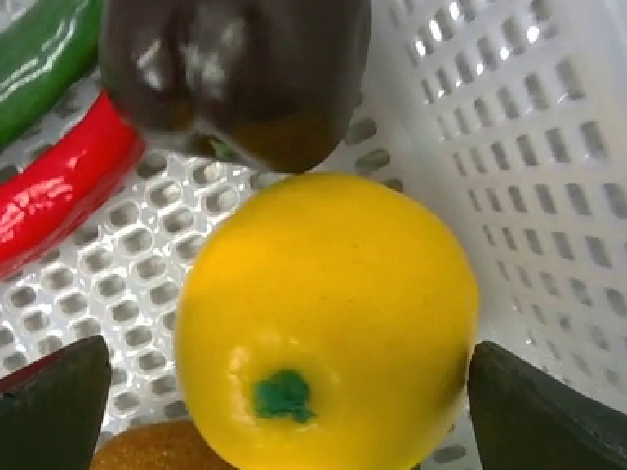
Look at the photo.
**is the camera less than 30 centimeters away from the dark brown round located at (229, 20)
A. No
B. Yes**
B. Yes

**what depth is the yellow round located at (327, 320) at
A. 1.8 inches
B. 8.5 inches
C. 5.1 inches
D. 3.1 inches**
C. 5.1 inches

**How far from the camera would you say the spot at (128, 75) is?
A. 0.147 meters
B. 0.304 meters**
A. 0.147 meters

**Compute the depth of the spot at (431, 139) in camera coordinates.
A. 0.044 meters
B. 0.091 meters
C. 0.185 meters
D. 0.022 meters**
C. 0.185 meters

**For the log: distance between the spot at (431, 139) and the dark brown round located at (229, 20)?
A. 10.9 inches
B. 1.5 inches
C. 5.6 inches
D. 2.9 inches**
D. 2.9 inches

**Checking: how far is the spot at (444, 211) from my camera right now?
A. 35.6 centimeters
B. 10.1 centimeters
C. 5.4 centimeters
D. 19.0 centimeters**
D. 19.0 centimeters

